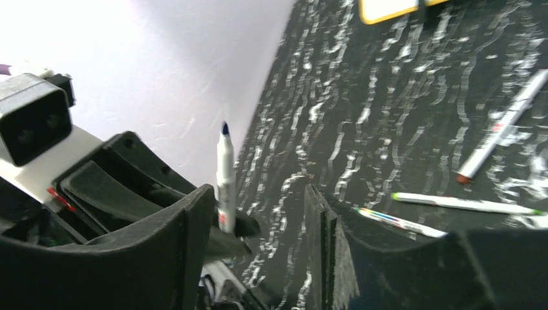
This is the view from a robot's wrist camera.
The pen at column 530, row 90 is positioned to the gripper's right.
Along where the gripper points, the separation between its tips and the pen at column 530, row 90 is 0.132m.
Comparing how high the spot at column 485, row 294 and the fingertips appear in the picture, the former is lower.
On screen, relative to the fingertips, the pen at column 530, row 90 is higher.
